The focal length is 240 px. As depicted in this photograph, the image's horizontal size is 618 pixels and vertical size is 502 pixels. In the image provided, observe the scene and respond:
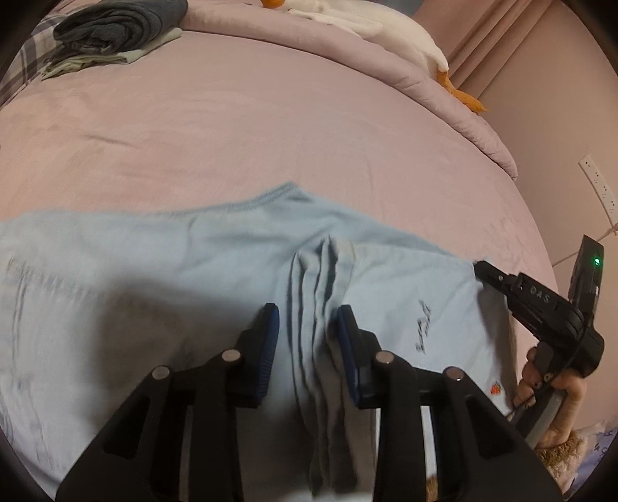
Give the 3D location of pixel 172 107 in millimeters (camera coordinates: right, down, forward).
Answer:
(-124, -131, 158)

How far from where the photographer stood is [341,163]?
0.656ft

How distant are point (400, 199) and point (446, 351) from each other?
0.141 meters

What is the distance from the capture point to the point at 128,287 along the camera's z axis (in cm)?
7.3

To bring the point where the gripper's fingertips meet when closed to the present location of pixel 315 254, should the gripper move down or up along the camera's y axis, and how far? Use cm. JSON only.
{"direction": "up", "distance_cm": 3.4}

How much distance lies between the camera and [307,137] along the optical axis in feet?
0.657

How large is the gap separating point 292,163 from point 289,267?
0.092 metres

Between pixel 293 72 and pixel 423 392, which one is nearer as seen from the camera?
pixel 423 392

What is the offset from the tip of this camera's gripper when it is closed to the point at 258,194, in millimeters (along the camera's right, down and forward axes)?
(-32, -72, 17)

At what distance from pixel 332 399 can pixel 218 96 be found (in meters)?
0.264

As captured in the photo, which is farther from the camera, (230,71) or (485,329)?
(230,71)

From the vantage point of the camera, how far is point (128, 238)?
8.0cm

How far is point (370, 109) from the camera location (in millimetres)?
303

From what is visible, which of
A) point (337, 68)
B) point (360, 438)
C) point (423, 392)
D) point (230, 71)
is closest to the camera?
point (423, 392)

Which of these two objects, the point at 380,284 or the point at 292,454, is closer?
the point at 292,454

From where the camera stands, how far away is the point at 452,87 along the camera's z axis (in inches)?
22.54

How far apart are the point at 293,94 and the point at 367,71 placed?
322 millimetres

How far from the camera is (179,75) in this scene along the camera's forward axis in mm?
188

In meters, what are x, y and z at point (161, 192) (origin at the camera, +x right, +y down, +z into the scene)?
(-0.090, -0.037, 0.122)

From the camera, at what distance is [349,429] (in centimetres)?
8.8

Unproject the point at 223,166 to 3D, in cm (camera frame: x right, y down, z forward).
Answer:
(-5.9, -5.9, 14.8)

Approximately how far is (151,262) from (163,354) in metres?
0.039

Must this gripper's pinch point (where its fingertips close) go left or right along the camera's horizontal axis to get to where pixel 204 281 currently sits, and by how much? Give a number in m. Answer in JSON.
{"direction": "left", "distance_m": 0.046}

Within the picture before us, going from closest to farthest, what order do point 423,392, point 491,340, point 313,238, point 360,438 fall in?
1. point 423,392
2. point 360,438
3. point 313,238
4. point 491,340

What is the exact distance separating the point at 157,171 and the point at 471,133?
0.777m

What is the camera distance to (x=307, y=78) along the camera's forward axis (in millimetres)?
286

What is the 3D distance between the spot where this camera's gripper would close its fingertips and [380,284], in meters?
0.049
